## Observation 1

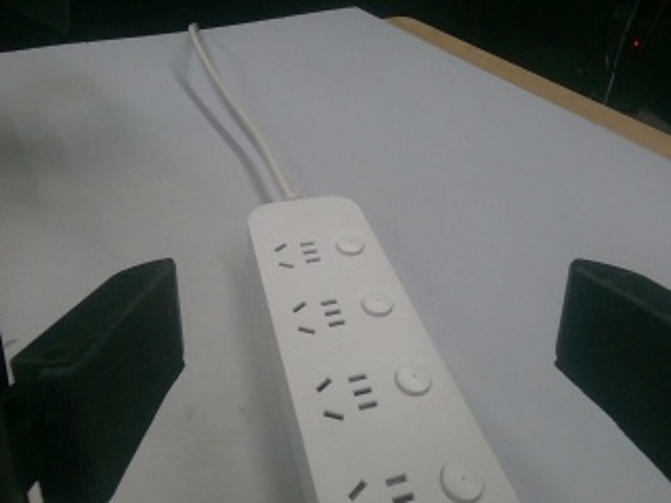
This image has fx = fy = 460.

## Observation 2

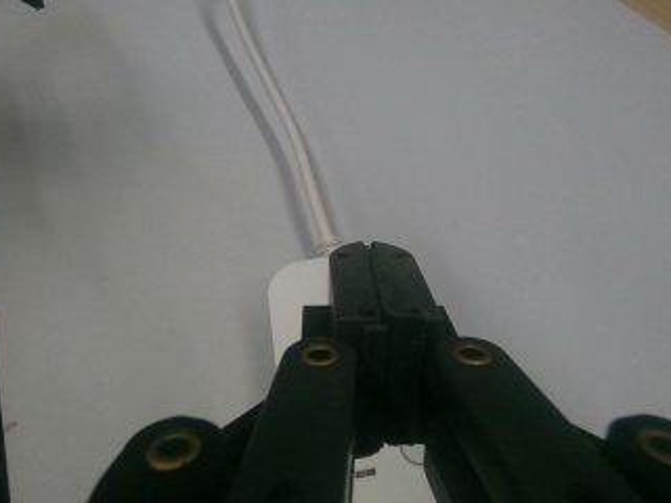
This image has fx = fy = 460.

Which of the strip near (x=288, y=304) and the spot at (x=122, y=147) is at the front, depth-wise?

The strip near (x=288, y=304)

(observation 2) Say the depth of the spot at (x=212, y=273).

About 25 centimetres

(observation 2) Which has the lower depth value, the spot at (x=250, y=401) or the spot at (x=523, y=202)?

The spot at (x=250, y=401)

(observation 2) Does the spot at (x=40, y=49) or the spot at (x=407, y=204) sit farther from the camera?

The spot at (x=40, y=49)

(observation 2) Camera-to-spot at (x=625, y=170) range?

About 29 centimetres

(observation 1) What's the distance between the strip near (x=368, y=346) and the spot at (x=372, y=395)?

About 2 centimetres

